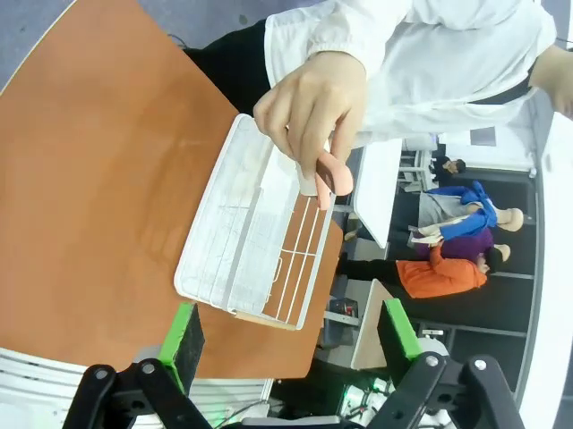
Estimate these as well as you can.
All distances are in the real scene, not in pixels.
need distance the spot at (146, 410) to the spot at (295, 312)
Use a full sentence. -> Taking depth into account, the spot at (146, 410) and the spot at (295, 312) are 0.942 m apart.
what depth is the spot at (108, 197) at
Use a full sentence. -> The spot at (108, 197) is at a depth of 0.465 m.
How far from the camera would you say the spot at (146, 410) is? Use a full sentence. -> Relative to the camera, the spot at (146, 410) sits at a depth of 0.097 m.
The spot at (426, 29) from the spot at (444, 169), distance? Reply in plain English. -> Straight-line distance, the spot at (426, 29) to the spot at (444, 169): 4.312 m.
Let me know how far beyond the spot at (13, 198) the spot at (295, 312) sits along the viewing direction. Use a full sentence. -> Relative to the spot at (13, 198), the spot at (295, 312) is further back by 0.680 m.
How far away does the spot at (426, 29) sit from the point where this was shot? Use a full sentence. -> Seen from the camera, the spot at (426, 29) lies at a depth of 0.567 m.
Estimate the camera's range to the spot at (444, 169). Use a full sentence. -> From where the picture was taken, the spot at (444, 169) is about 4.353 m away.
In this image, is the spot at (238, 299) over 1 m away from the camera? Return a boolean. -> false
